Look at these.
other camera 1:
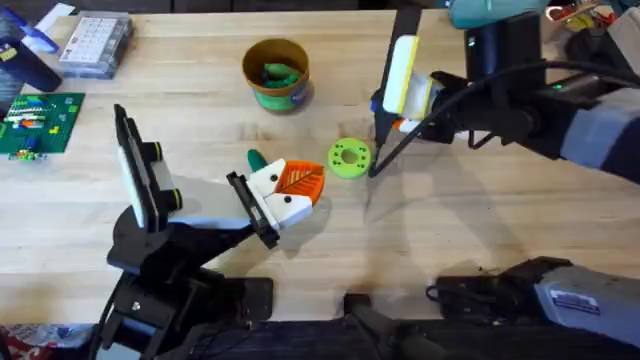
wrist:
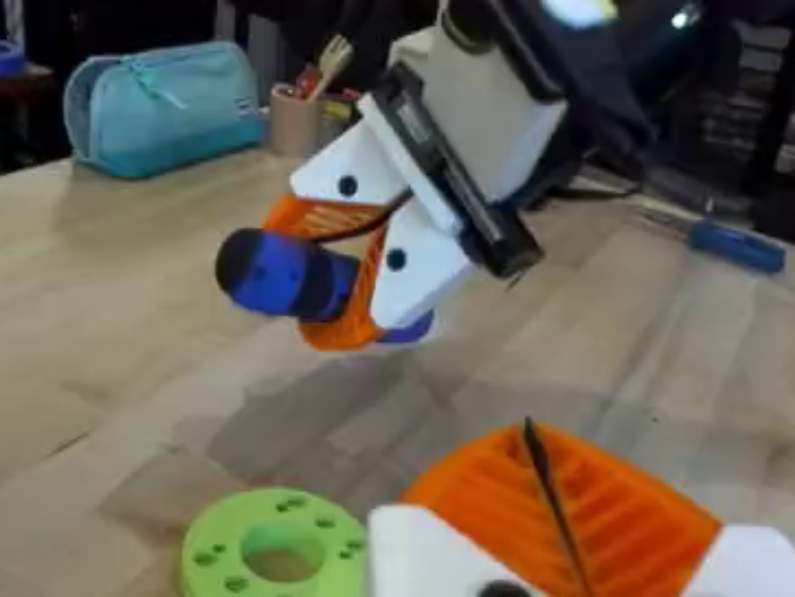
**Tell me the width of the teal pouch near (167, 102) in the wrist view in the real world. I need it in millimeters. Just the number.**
105

